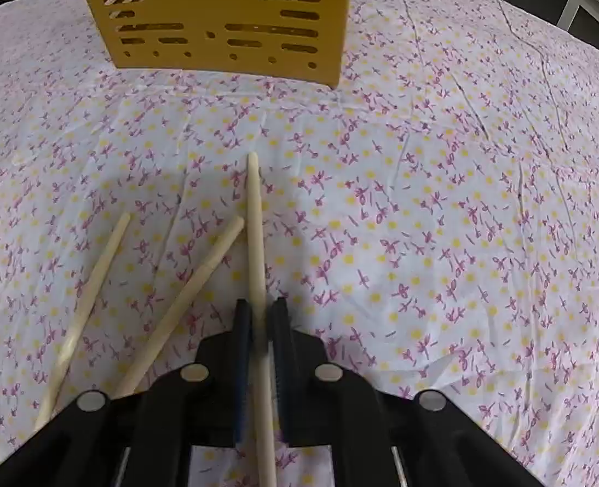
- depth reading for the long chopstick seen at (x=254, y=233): 13.6 cm
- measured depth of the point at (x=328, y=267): 13.5 cm
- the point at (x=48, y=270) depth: 12.6 cm
